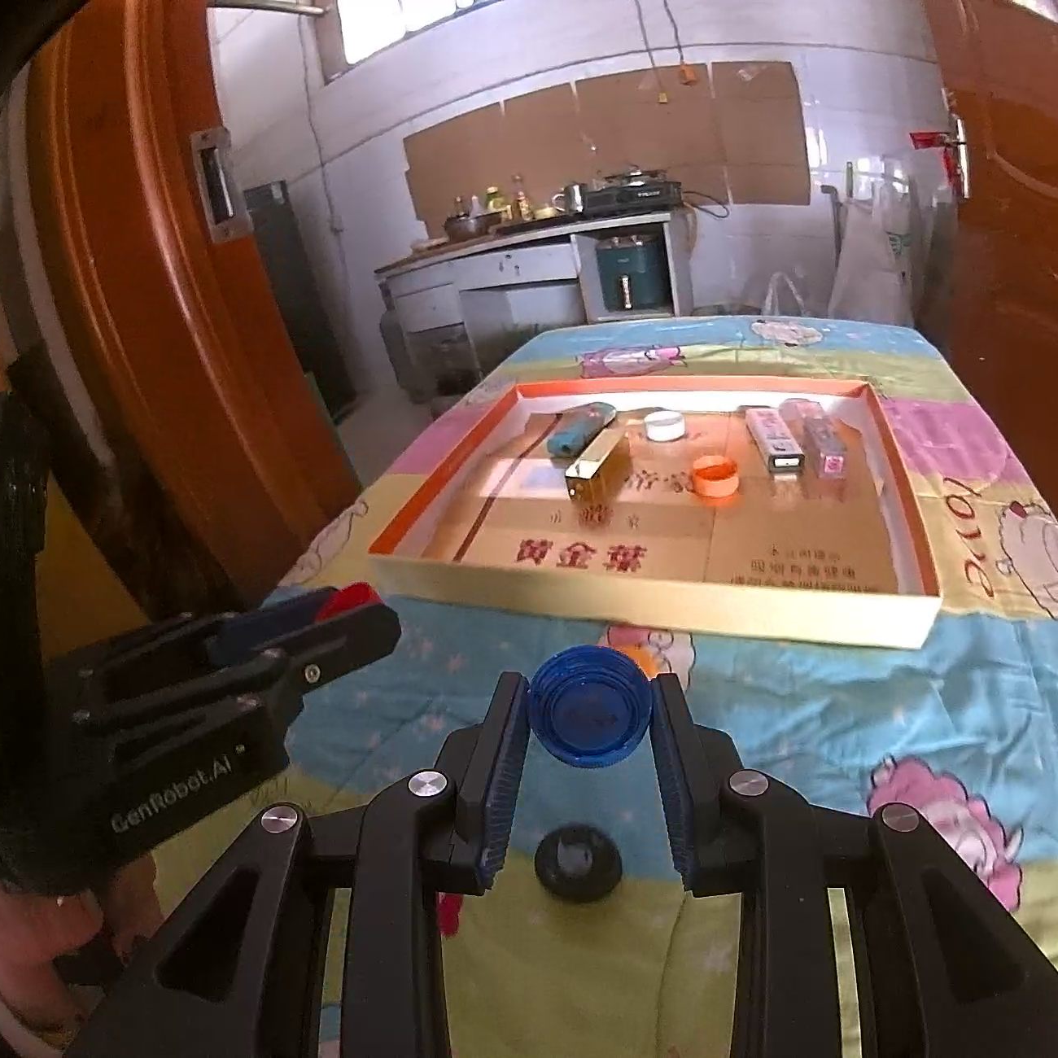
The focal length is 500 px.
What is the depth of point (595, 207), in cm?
134.7
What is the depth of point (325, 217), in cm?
201.0
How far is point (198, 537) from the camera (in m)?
0.272
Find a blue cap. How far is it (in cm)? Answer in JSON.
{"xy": [591, 699], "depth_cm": 12.2}
